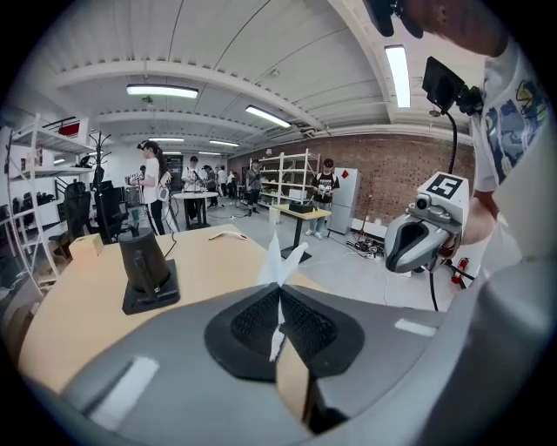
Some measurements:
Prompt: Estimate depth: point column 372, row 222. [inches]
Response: Approximately 110.9 in.

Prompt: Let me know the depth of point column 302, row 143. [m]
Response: Estimated at 3.946 m.

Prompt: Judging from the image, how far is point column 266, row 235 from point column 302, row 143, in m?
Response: 3.330 m or so.

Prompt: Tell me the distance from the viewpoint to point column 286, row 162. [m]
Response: 4.500 m, roughly.

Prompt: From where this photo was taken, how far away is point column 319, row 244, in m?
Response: Approximately 2.387 m.

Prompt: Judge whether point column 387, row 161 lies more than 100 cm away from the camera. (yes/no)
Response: Yes

